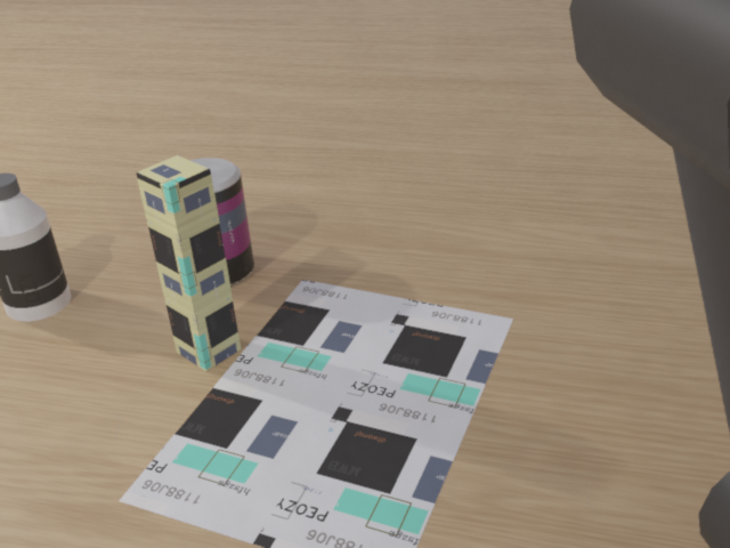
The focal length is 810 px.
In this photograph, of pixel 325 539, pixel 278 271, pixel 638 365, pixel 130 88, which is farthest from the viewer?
pixel 130 88

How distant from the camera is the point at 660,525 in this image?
1.744 feet

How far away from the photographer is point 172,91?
1.27 metres

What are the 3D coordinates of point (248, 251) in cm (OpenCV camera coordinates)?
(-11.5, -2.2, 79.6)

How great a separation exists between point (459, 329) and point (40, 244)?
386 millimetres

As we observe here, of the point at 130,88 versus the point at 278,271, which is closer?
the point at 278,271

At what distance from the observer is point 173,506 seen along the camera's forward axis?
567mm

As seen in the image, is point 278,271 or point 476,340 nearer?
point 476,340

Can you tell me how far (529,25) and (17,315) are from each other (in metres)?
1.05

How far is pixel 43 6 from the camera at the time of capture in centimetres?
176.5

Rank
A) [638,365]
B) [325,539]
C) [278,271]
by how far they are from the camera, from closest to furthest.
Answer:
[325,539], [638,365], [278,271]

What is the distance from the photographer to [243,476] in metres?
0.59

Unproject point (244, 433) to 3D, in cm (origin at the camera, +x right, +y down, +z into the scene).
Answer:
(-9.2, 12.2, 62.4)

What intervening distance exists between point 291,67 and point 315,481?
0.90 meters

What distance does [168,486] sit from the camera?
1.910 feet

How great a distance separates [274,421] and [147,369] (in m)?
0.14

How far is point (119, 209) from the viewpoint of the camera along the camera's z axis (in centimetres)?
94.7

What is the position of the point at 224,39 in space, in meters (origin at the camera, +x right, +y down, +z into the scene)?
(-0.258, -0.430, 1.490)

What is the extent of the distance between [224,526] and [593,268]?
0.43 metres

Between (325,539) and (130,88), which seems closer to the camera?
(325,539)

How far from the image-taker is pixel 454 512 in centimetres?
55.0

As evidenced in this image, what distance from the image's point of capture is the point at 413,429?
617 mm

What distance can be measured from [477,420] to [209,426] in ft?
0.68
